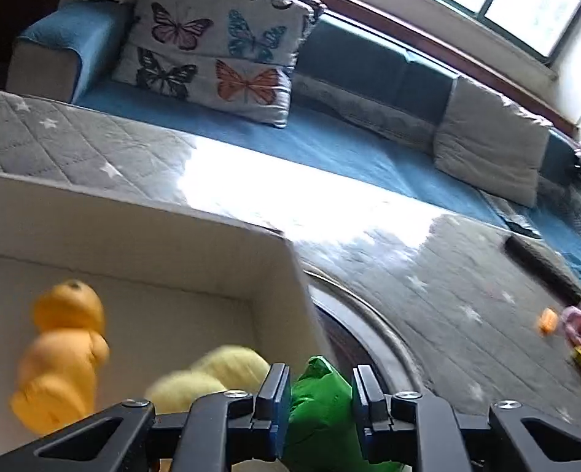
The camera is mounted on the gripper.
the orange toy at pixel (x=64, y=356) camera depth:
19.9 centimeters
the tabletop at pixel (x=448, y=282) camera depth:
50.5 centimeters
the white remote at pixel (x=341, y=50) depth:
white remote not found
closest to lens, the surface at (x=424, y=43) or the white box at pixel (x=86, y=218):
the white box at pixel (x=86, y=218)
